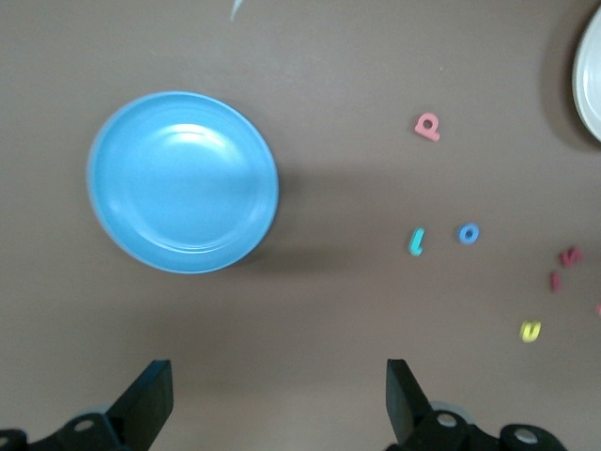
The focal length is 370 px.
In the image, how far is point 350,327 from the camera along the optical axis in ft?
1.59

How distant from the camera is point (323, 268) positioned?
45.7 cm

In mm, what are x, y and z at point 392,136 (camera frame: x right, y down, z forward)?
(102, -107, 419)

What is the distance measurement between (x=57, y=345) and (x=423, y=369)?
19.18 inches

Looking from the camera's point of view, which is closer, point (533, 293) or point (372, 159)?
point (372, 159)

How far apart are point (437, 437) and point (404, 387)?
0.092 ft

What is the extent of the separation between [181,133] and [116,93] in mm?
77

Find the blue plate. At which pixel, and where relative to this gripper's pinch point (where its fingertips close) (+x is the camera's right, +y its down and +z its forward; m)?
(183, 181), offset (-0.124, -0.116, 0.244)

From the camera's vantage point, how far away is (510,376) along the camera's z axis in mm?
532

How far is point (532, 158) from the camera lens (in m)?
0.44

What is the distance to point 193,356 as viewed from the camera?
47.5cm

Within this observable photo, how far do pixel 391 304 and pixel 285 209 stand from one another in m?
0.19

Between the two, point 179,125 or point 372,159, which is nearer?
point 179,125

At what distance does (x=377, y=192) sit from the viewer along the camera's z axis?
0.44 m

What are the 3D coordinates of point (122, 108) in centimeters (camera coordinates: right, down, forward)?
(-18.3, -12.2, 36.5)

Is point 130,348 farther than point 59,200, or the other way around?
point 130,348

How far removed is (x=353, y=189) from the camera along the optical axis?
0.43 m

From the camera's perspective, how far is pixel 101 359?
46.5 cm
